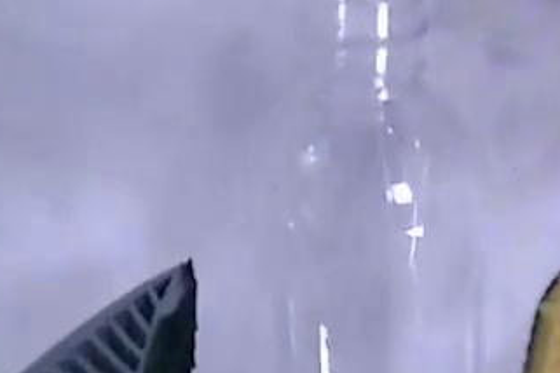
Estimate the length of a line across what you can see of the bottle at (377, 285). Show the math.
True size ≈ 4.2 cm
Edges: (271, 280), (480, 291)
Size in the image = sqrt((480 - 271)^2 + (291 - 280)^2) = 209 px
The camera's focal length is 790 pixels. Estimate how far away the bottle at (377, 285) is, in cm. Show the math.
Distance = focal length * true size / size in the image = 790 * 4.2 / 209 = 15.9 cm
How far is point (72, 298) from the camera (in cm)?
15.8
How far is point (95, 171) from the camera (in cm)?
14.7
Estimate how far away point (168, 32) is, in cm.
13.6
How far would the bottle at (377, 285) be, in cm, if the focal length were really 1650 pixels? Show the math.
Distance = focal length * true size / size in the image = 1650 * 4.2 / 209 = 33.2 cm
